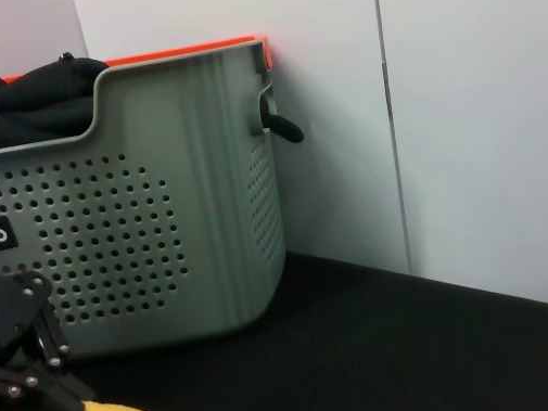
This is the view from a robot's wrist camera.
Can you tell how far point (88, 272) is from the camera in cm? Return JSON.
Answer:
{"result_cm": 43.8}
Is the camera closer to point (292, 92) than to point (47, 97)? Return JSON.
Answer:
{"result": false}
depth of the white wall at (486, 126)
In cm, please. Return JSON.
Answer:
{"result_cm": 42.9}
